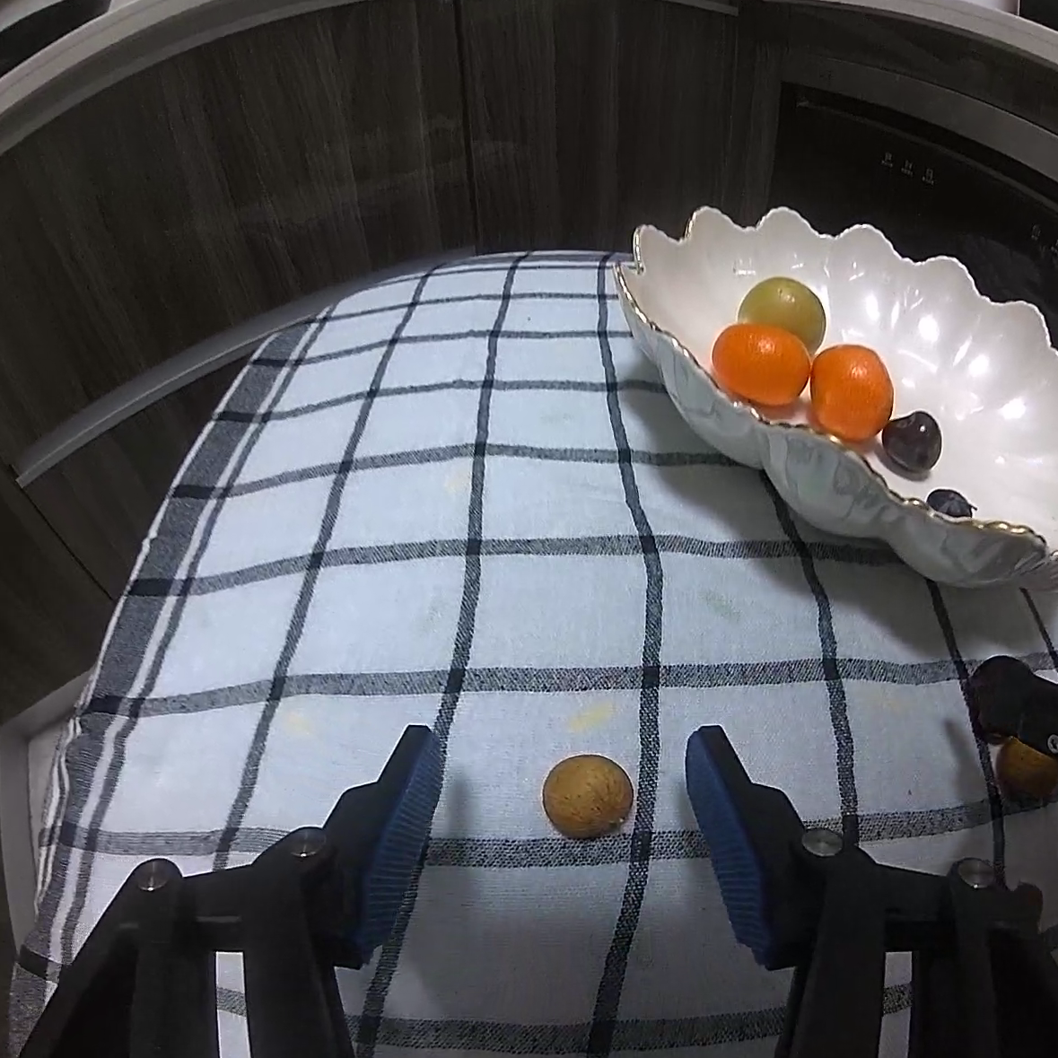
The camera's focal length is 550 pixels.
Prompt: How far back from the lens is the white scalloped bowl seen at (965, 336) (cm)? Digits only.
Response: 25.2

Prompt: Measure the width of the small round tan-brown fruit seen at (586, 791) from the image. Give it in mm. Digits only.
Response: 23

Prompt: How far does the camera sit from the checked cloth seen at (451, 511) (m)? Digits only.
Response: 0.209

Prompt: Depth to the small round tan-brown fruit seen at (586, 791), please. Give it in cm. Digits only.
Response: 13.1

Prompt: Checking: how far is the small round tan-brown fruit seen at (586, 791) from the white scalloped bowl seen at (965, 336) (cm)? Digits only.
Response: 35.0

